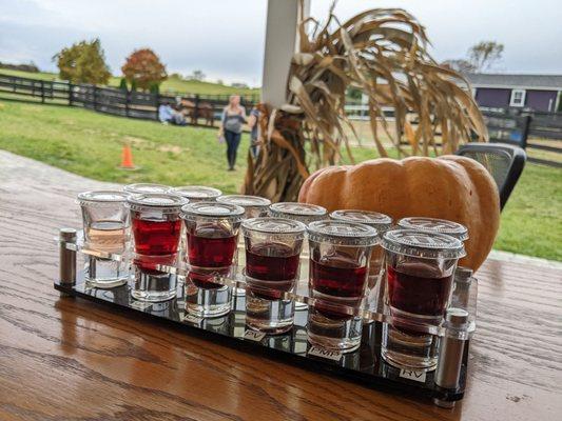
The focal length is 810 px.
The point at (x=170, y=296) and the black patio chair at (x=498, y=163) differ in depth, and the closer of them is the point at (x=170, y=296).
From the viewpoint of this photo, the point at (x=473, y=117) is 4.74 m away.
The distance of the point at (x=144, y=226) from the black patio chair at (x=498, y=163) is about 2.27 m.
